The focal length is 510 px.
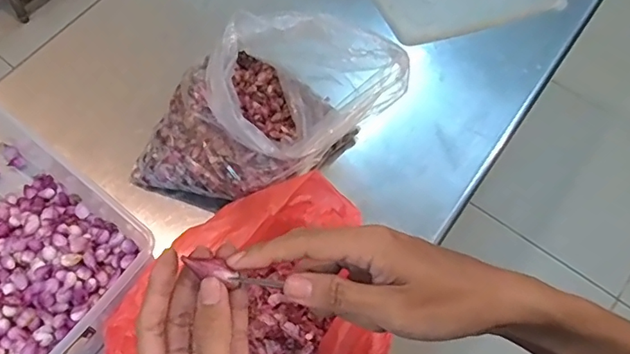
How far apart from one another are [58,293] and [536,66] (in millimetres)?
762

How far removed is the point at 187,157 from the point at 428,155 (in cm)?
34.0

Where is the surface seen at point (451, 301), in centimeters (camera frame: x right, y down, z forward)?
(7.3, 6.9, 29.5)

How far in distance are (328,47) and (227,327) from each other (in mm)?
476

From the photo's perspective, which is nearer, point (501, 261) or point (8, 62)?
point (501, 261)

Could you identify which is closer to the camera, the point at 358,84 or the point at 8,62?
the point at 358,84

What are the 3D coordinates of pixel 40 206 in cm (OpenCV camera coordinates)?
(-36.6, 3.9, 63.1)

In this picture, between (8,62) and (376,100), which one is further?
(8,62)

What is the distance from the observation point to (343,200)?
628mm

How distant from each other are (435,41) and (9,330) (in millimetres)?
753

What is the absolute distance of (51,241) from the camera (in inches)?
22.84

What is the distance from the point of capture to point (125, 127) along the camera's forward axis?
1.065 m

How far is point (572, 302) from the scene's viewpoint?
325 mm

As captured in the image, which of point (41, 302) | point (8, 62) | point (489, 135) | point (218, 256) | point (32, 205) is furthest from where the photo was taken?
point (8, 62)

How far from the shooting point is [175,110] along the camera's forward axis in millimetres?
684

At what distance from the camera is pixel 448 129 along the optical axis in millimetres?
784

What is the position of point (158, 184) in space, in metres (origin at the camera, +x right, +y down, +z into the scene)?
(-0.214, 0.011, 0.672)

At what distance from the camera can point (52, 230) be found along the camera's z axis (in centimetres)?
59.0

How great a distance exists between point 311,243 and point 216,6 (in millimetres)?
805

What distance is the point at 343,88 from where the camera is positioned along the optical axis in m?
0.696

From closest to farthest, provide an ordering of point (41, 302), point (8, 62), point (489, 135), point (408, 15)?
point (41, 302), point (489, 135), point (408, 15), point (8, 62)

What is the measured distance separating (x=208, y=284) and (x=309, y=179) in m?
0.341

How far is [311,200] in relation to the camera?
635mm
